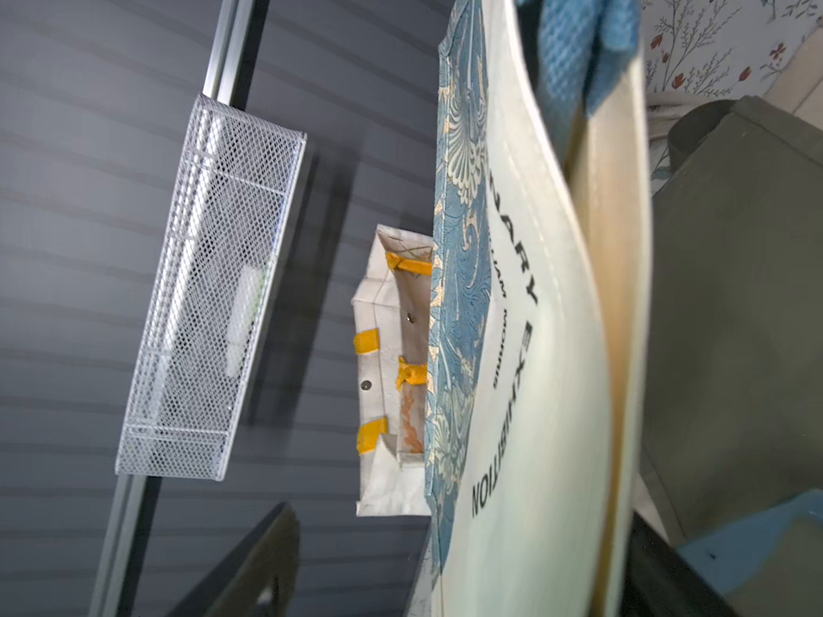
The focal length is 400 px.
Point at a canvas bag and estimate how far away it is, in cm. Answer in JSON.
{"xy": [403, 311], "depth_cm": 42.9}
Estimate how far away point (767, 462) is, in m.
0.254
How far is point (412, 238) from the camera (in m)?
0.527
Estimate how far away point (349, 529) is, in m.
0.674
